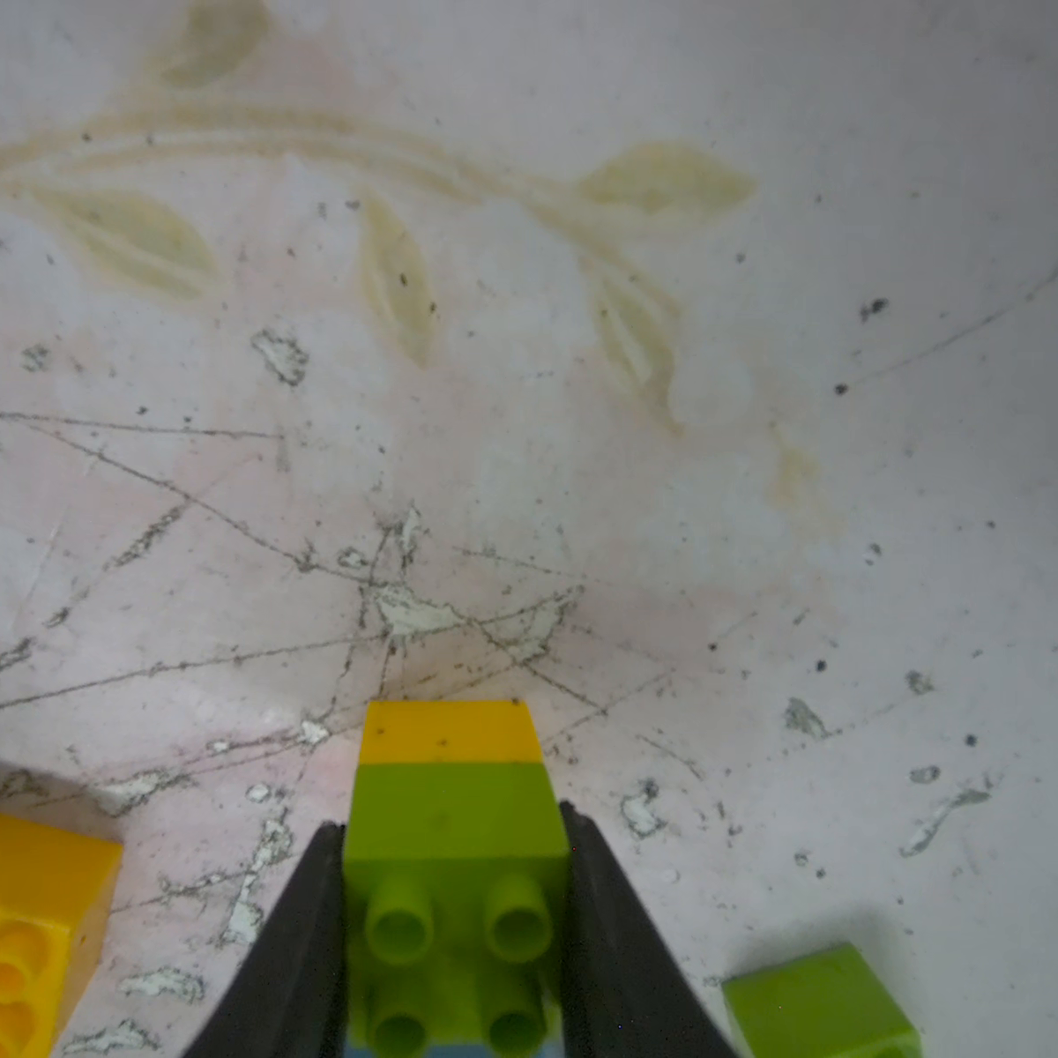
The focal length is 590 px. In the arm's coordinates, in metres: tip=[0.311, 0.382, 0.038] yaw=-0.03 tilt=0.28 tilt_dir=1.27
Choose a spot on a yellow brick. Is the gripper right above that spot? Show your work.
Yellow brick: at (414, 733)
Spot straight below the gripper: (448, 861)
Gap right in the picture ≈ -0.005 m
Gap up in the picture ≈ 0.013 m
Picture right, in the arm's axes = (cos(yaw), sin(yaw)) = (cos(-0.03), sin(-0.03)) = (1.000, -0.030)
Picture up, in the arm's axes = (-sin(yaw), cos(yaw)) = (0.030, 1.000)
Move = gap right × picture right + gap up × picture up = -0.005 × (1.000, -0.030) + 0.013 × (0.030, 1.000) = (-0.005, 0.013) m
New position = tip + move = (0.311, 0.382) + (-0.005, 0.013) = (0.306, 0.395) m
Length of the move = √((-0.005)² + 0.013²) = 0.014 m
Lined up (within 0.02 m)? 0.014 < 0.02, so yes
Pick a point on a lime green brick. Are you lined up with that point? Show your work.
Lime green brick: at (815, 1008)
Spot straight below the gripper: (448, 861)
Gap right in the picture ≈ 0.080 m
Gap up in the picture ≈ -0.050 m
Picture right, in the arm's axes = (cos(yaw), sin(yaw)) = (cos(-0.03), sin(-0.03)) = (1.000, -0.030)
Picture up, in the arm's axes = (-sin(yaw), cos(yaw)) = (0.030, 1.000)
Move = gap right × picture right + gap up × picture up = 0.080 × (1.000, -0.030) + (-0.050) × (0.030, 1.000) = (0.079, -0.052) m
New position = tip + move = (0.311, 0.382) + (0.079, -0.052) = (0.390, 0.330) m
Length of the move = √(0.079² + (-0.052)²) = 0.095 m
Lined up (within 0.02 m)? 0.095 ≥ 0.02, so no
